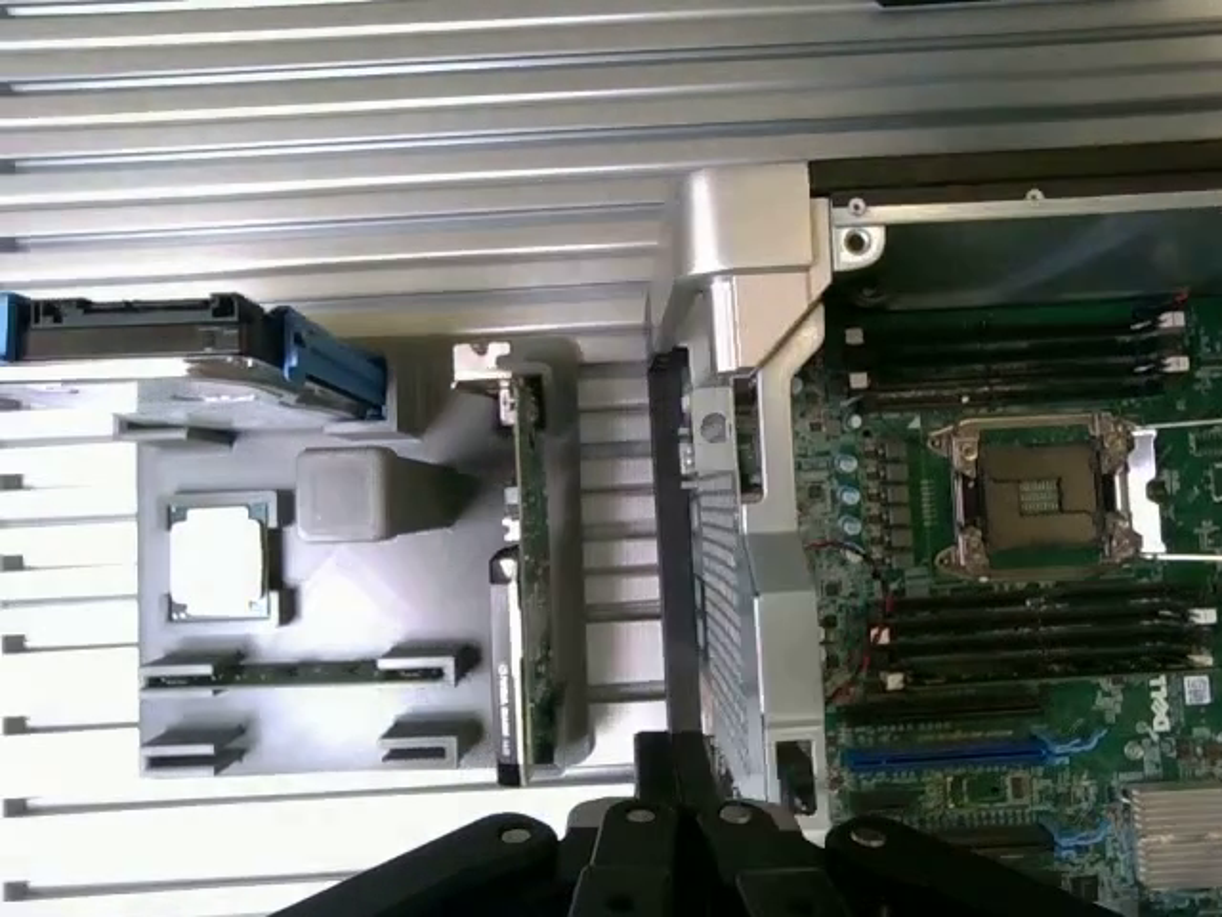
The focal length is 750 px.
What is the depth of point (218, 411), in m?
0.29
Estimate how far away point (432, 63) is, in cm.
38.5
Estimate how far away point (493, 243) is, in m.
0.38
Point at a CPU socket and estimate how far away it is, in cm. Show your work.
Position in the image: (1037, 482)
Opposite edges: (953, 503), (1129, 492)
Span in pixels = √((1129 − 953)² + (503 − 492)²) = 176 px
True span ≈ 8.1 cm
Depth = focal length × true span / span in pixels = 750 × 8.1 / 176 = 34.5 cm
